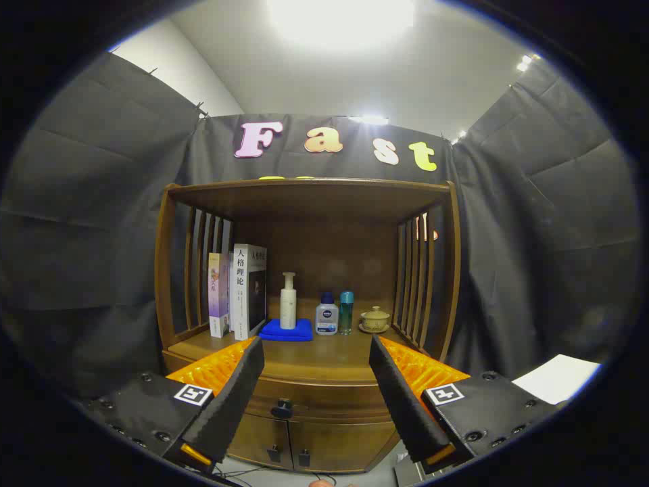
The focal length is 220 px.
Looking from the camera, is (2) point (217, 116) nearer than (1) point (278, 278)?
No

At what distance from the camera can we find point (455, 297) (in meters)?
0.310

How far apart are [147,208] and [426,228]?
3.695 feet

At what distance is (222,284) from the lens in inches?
19.13

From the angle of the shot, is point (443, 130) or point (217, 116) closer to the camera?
point (217, 116)

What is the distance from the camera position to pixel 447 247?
0.340m

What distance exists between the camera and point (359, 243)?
0.678 m

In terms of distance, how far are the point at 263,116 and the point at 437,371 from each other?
1762mm

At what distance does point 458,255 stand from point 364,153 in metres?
1.231

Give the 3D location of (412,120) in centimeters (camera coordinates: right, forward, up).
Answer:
(107.8, 214.7, 174.2)

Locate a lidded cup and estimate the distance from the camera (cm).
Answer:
[375, 319], 54.8 cm

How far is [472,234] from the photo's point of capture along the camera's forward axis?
1.017 metres

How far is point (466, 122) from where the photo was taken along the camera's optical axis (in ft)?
5.651

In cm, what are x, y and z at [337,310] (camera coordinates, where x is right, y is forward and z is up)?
(3.3, 55.8, -20.0)

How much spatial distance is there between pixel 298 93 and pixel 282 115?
113.5cm

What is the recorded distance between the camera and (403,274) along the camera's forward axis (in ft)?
2.002

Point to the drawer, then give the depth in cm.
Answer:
(316, 394), 29.1 cm

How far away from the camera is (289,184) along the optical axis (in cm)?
36.6

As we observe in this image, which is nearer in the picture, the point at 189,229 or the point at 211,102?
the point at 189,229
